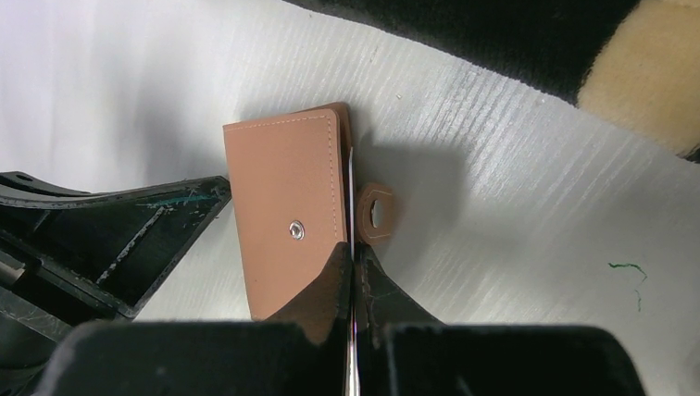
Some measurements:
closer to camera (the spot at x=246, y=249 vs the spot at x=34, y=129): the spot at x=246, y=249
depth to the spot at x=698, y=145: 4.0 in
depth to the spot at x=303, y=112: 6.5 in
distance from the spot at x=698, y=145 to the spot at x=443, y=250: 3.5 in
